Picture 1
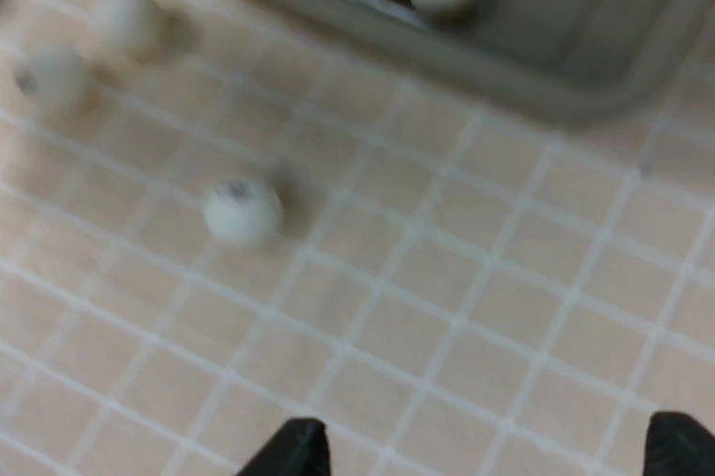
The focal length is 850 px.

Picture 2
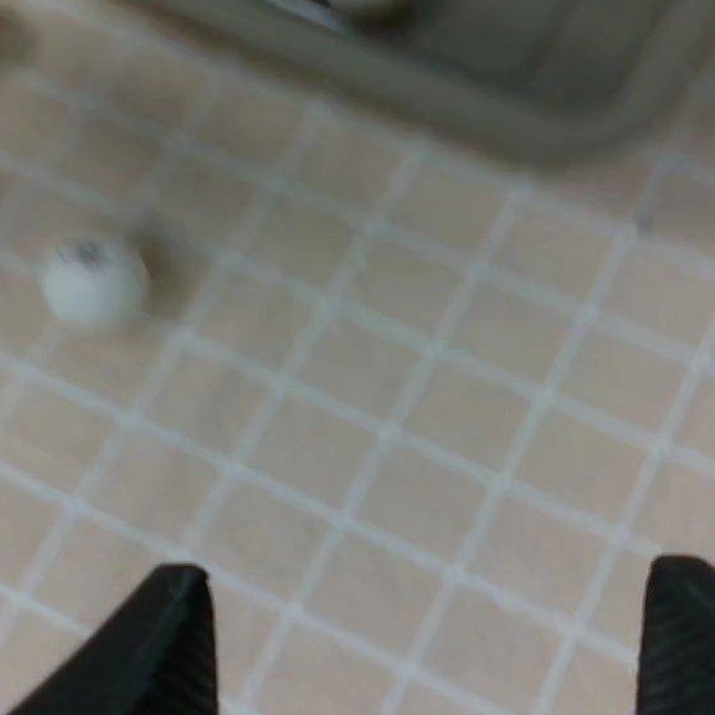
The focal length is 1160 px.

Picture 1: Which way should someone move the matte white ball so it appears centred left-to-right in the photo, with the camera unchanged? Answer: Right.
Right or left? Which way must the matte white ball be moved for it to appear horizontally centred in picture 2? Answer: Right.
